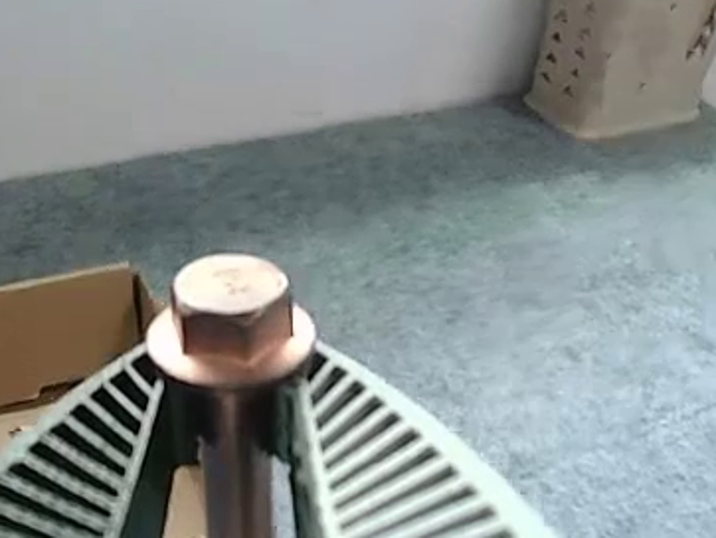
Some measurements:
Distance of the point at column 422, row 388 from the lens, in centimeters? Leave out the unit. 46
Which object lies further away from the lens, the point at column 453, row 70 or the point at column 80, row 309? point at column 453, row 70
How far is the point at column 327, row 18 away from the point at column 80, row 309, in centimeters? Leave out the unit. 29
